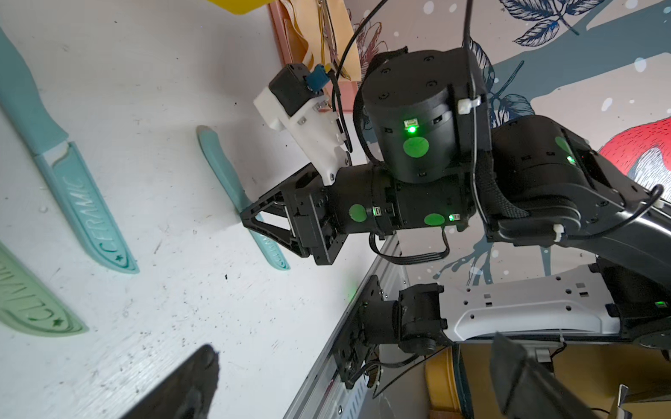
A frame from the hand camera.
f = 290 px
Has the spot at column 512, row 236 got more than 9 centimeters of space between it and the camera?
yes
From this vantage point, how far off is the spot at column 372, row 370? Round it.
roughly 49 centimeters
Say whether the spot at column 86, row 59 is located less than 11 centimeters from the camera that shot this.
no
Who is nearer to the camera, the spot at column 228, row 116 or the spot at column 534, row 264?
the spot at column 228, row 116
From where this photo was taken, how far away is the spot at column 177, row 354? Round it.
roughly 23 centimeters
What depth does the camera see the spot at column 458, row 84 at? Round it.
roughly 14 centimeters
